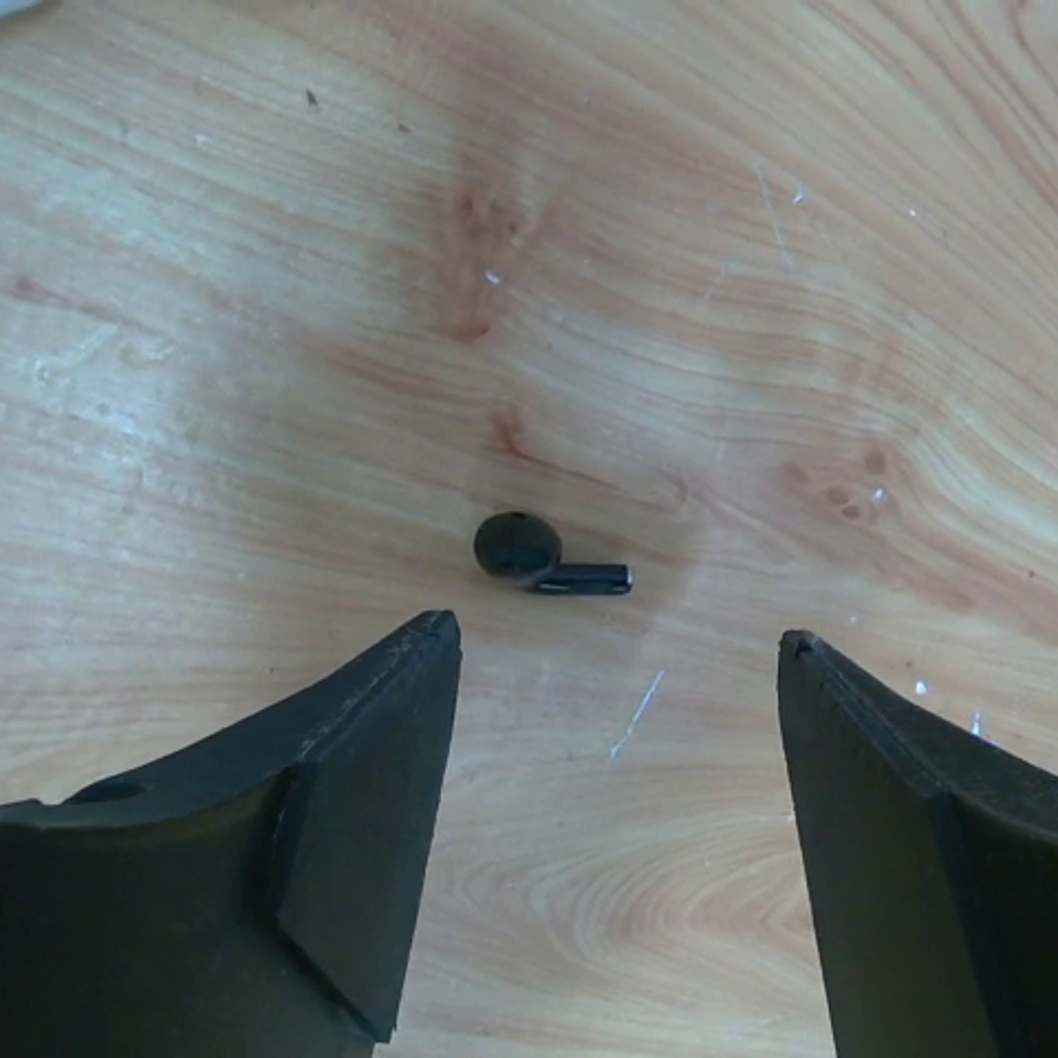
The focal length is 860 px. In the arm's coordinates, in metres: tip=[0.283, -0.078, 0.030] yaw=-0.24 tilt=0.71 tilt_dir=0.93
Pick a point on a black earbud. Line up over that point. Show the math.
Black earbud: pixel (516, 545)
Spot straight below the gripper: (577, 606)
Offset right in the picture ≈ -0.013 m
Offset up in the picture ≈ 0.014 m
Picture right, in the arm's axes = (cos(yaw), sin(yaw)) = (cos(-0.24), sin(-0.24)) = (0.971, -0.238)
Picture up, in the arm's axes = (-sin(yaw), cos(yaw)) = (0.238, 0.971)
Move = offset right × picture right + offset up × picture up = -0.013 × (0.971, -0.238) + 0.014 × (0.238, 0.971) = (-0.009, 0.017) m
Goal = tip + move = (0.283, -0.078) + (-0.009, 0.017) = (0.274, -0.061) m
Length of the move = √((-0.009)² + 0.017²) = 0.019 m
Lined up before the move (within 0.02 m)? 0.019 < 0.02, so yes
